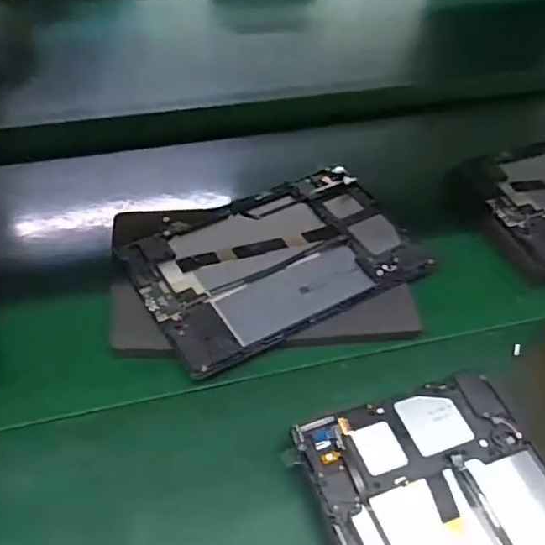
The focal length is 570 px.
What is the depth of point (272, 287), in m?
0.481
